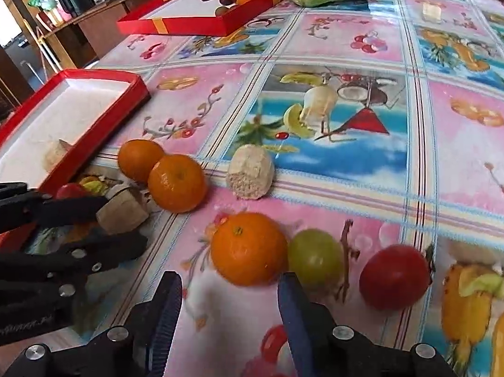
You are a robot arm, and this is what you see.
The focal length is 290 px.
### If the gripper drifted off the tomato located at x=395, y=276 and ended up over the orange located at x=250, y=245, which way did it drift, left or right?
left

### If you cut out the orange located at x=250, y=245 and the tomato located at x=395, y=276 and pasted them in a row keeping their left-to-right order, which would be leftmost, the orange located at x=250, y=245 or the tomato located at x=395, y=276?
the orange

